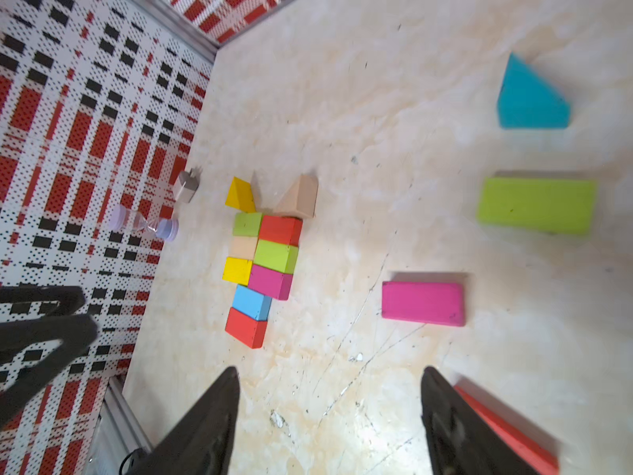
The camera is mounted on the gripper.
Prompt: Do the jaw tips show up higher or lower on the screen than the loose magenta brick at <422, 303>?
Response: lower

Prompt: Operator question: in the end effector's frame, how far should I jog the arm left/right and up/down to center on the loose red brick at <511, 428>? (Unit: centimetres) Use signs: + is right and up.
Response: [11.3, -8.4]

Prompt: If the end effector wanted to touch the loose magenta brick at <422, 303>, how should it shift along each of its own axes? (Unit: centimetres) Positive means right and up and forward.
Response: [7.2, -4.6, 9.6]

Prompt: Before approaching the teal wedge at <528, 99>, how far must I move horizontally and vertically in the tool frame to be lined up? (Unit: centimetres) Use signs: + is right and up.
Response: [13.2, 8.4]

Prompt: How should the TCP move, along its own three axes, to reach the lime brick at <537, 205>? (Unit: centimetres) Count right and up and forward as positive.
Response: [13.5, 2.7, 9.9]

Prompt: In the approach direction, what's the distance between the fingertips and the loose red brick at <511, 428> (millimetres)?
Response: 34

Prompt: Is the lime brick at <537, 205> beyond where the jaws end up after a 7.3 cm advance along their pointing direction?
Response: yes

